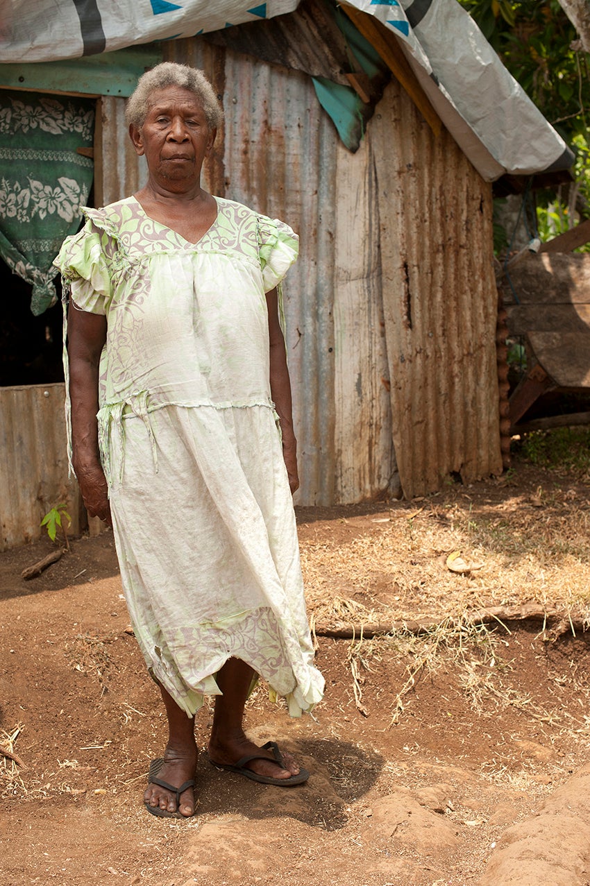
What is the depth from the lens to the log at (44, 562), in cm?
443.0
